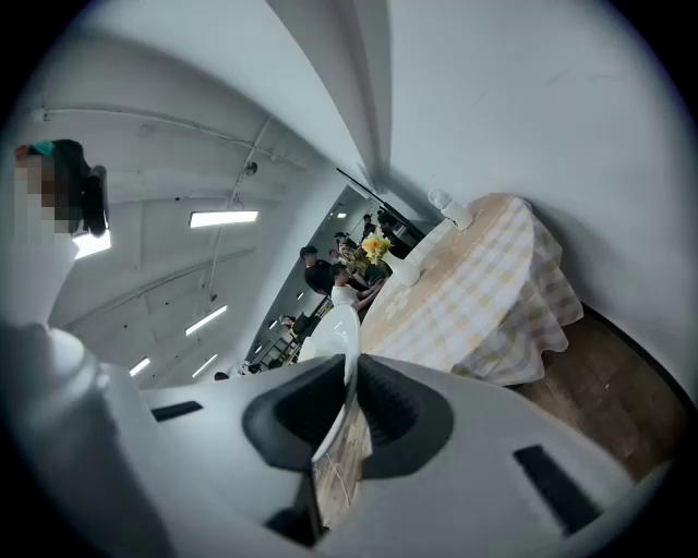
Which one is more in the foreground, the surface at (278,207) or the surface at (441,194)?
the surface at (441,194)

Estimate depth: the surface at (276,270). Give it in m.
roughly 4.05 m

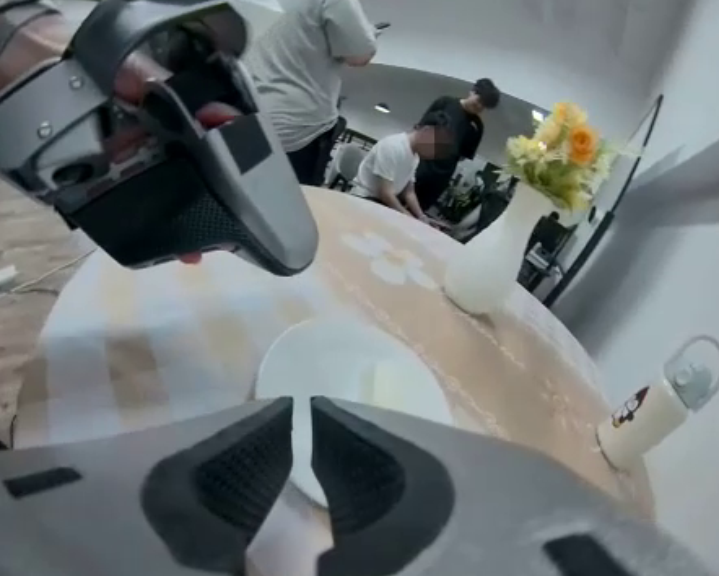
Which one is more in the foreground, the surface at (101,187) or the surface at (479,290)?
the surface at (101,187)

Estimate depth: the surface at (345,153). Give it in m.
roughly 1.88 m

